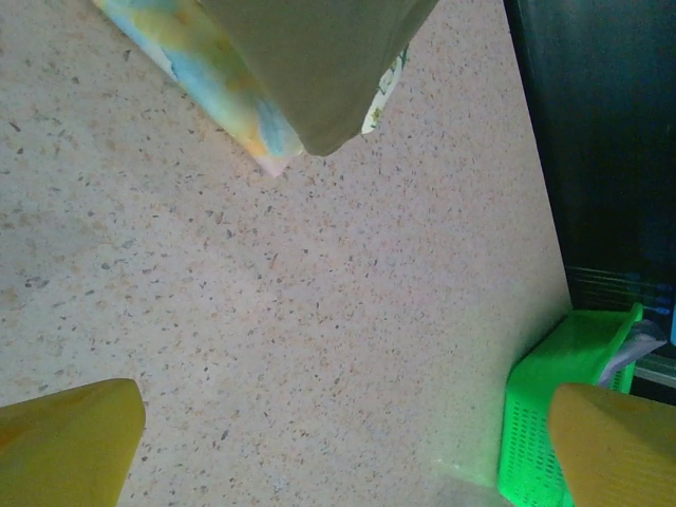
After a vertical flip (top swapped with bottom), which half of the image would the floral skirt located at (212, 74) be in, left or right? Left.
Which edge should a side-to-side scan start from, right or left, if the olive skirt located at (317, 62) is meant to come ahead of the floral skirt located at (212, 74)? Right.
